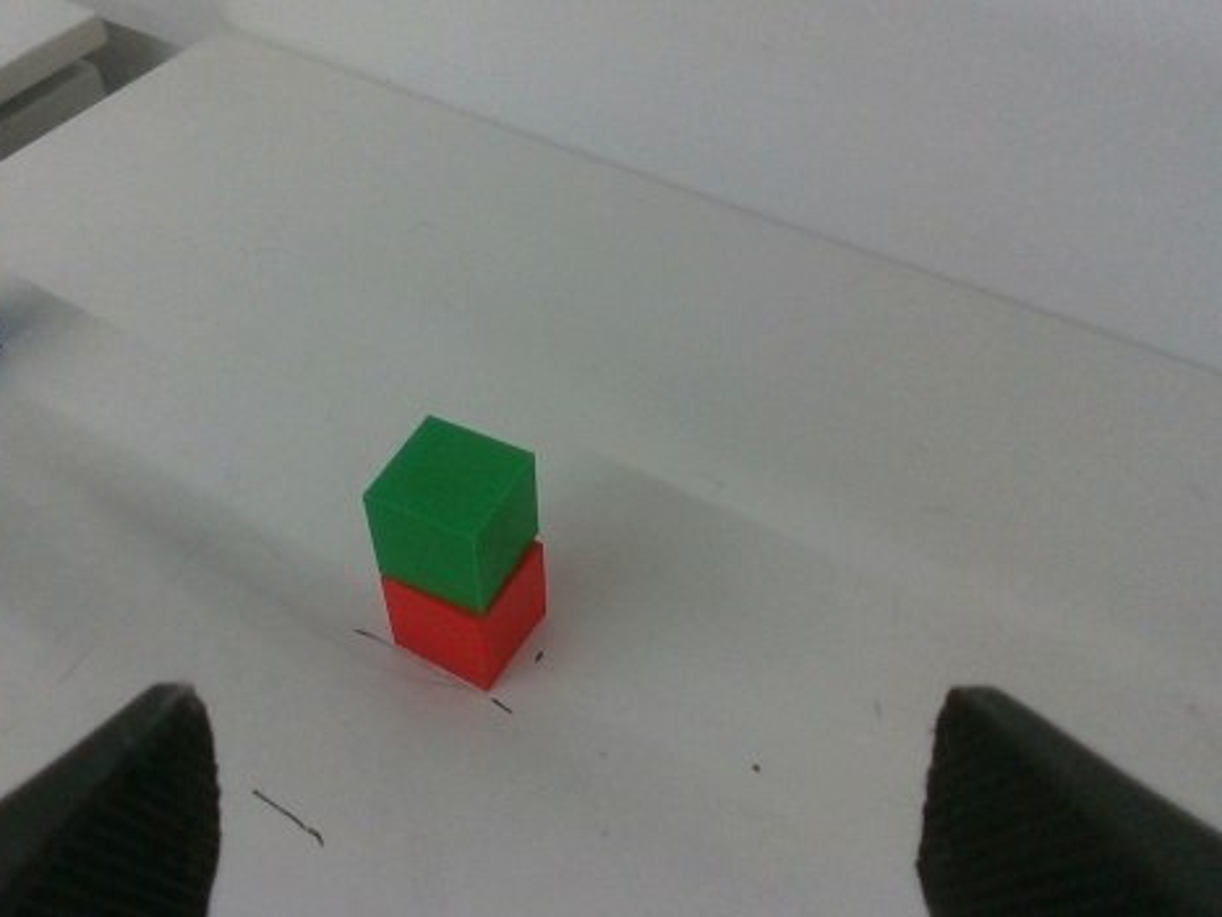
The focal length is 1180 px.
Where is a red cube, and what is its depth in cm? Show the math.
Pixel: (463, 641)
Endpoints: (397, 642), (545, 607)
Span in the image = sqrt((545 - 397)^2 + (642 - 607)^2) = 152 px
True span: about 6.7 cm
Distance = focal length * true span / span in the image = 1180 * 6.7 / 152 = 52.0 cm
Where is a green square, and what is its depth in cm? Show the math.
Pixel: (450, 497)
Endpoints: (377, 480), (529, 543)
Span in the image = sqrt((529 - 377)^2 + (543 - 480)^2) = 165 px
True span: about 6.8 cm
Distance = focal length * true span / span in the image = 1180 * 6.8 / 165 = 48.6 cm
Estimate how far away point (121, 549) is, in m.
0.569
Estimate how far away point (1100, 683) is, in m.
0.502
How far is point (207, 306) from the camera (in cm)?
68.5
